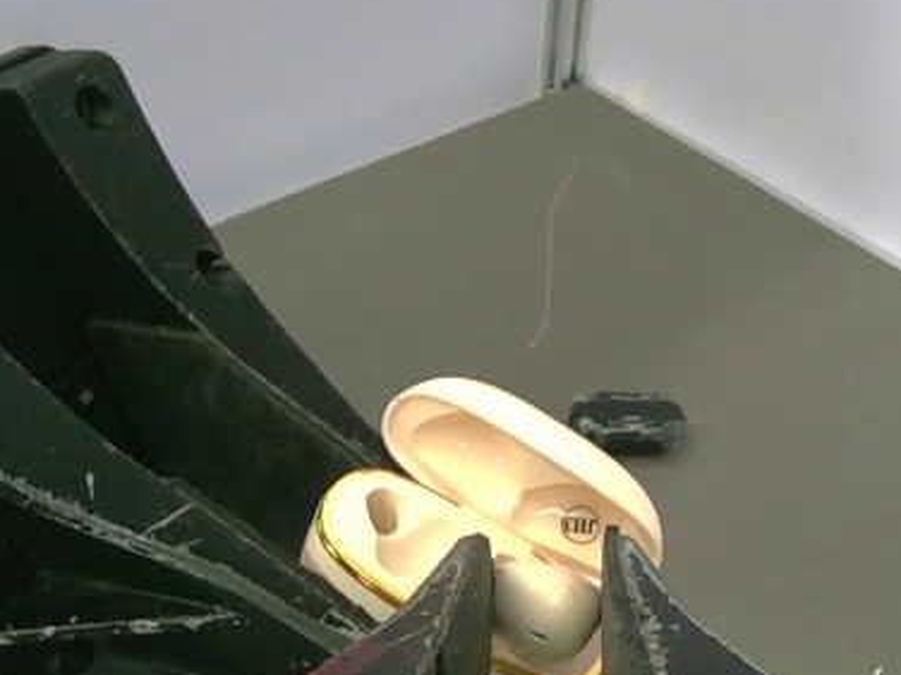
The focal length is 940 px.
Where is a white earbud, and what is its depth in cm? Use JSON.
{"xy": [542, 601], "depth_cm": 14.7}
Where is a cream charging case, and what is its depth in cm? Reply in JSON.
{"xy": [494, 470], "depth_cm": 15.7}
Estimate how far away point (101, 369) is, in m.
0.178
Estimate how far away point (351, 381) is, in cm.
56.4
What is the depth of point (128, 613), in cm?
15.7
